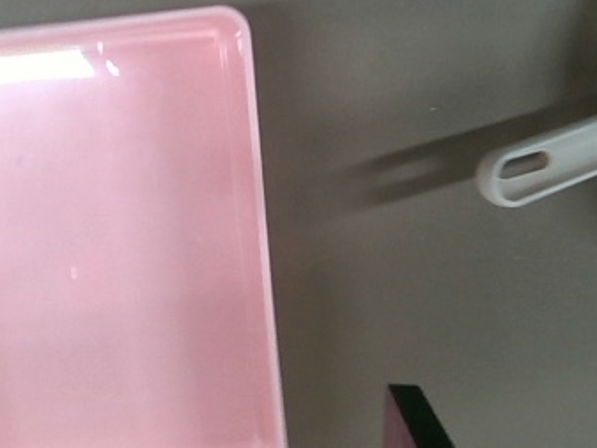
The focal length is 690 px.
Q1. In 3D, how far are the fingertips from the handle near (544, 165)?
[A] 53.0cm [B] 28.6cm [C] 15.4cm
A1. [B]

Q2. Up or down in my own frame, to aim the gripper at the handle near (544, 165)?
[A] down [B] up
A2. [B]

